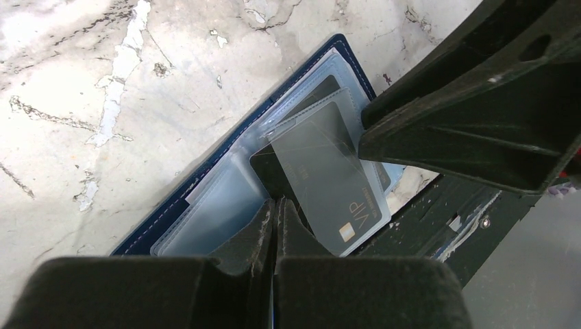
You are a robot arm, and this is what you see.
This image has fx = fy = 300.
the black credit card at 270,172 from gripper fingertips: 1.7 centimeters.
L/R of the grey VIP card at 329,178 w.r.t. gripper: Right.
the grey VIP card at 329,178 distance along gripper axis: 2.0 centimeters.
